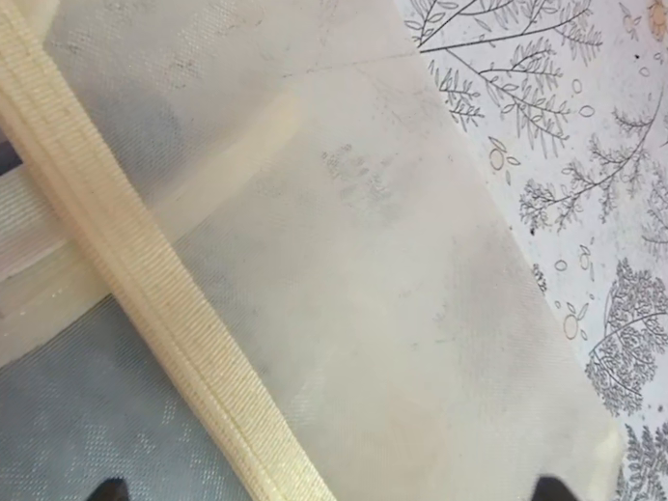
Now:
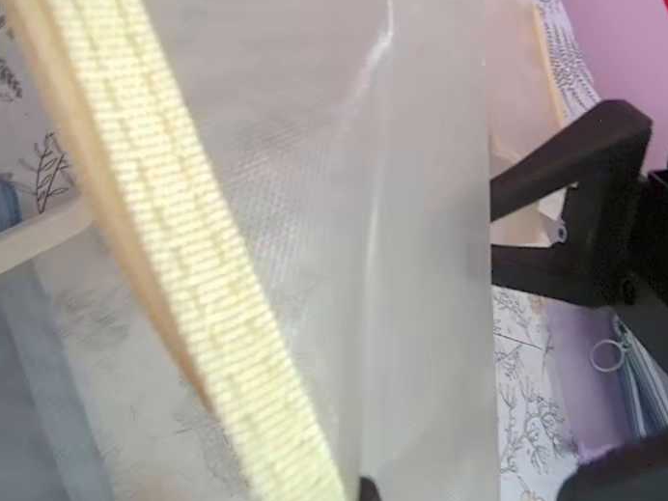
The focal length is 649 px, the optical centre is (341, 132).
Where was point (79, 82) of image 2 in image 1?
moved
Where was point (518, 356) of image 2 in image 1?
out of view
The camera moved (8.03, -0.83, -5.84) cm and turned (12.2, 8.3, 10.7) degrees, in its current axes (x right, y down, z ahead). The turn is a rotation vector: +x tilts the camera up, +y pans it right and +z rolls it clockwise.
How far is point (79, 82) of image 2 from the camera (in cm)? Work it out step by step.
Match in image 1: it moved, so can't triangulate
Depth ≈ 6.1 cm
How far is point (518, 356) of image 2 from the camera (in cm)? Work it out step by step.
Match in image 1: out of view, so can't triangulate
Depth ≈ 41.4 cm
